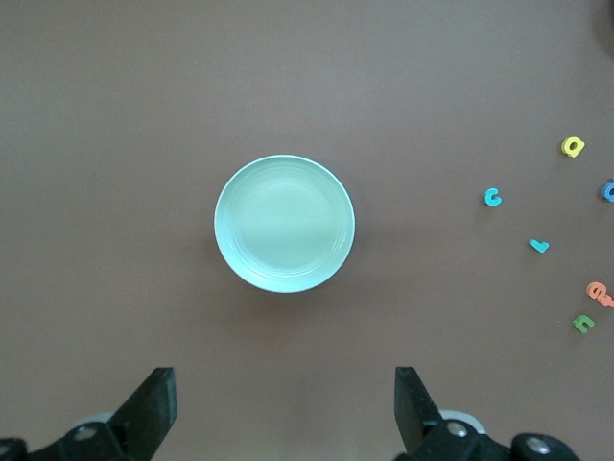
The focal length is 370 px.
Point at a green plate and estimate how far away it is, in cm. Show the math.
Location: (284, 211)
Edges: (215, 223), (354, 223)
Size in the image = 354 - 215 = 139 px
Physical size: about 19.5 cm
Depth = focal length * physical size / size in the image = 370 * 19.5 / 139 = 51.9 cm
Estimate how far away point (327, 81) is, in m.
0.505
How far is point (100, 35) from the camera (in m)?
0.493
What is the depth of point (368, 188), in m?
0.536
